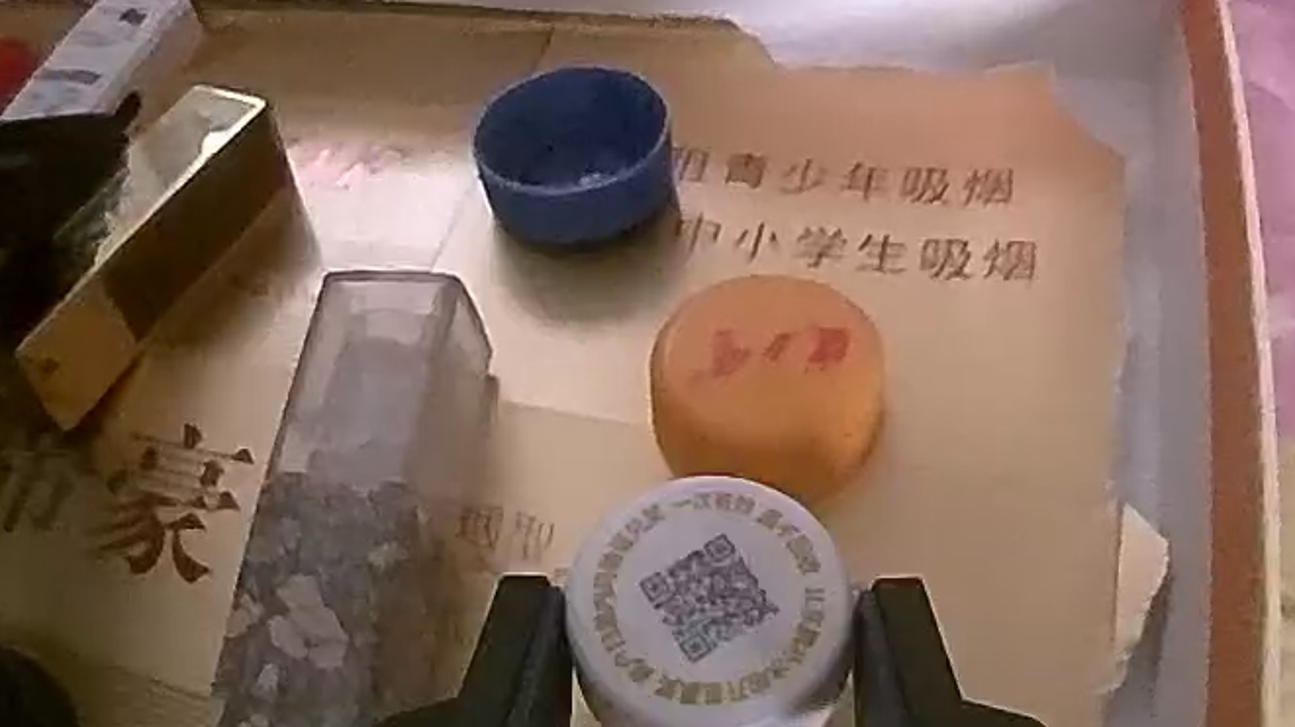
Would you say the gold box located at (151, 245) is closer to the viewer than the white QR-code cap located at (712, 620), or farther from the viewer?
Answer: farther
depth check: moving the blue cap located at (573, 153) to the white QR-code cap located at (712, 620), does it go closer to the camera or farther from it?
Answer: closer
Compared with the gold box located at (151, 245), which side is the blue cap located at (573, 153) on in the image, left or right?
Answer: right
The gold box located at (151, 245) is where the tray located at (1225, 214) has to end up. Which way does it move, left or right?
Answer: left
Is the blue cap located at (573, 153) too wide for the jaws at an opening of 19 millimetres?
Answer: yes
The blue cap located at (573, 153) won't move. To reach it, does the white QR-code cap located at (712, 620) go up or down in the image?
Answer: up
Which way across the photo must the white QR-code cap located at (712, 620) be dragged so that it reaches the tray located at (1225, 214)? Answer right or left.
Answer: right
